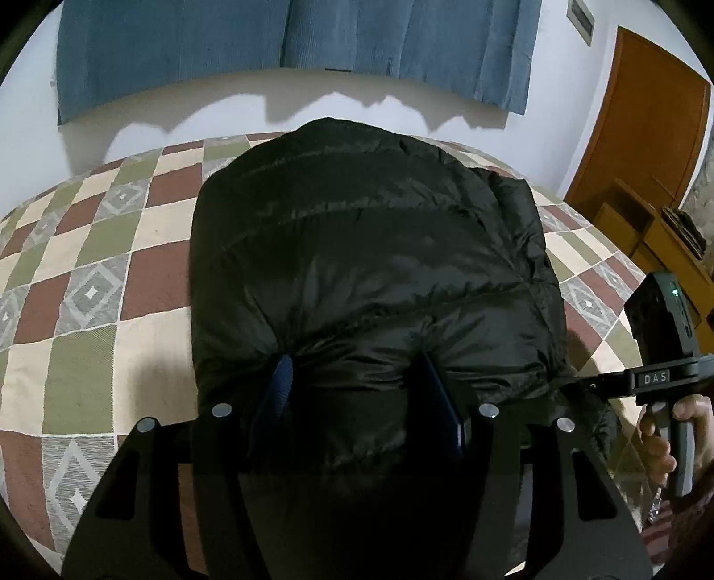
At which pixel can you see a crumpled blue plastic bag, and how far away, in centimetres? Can't see any crumpled blue plastic bag.
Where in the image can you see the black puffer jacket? (367,249)
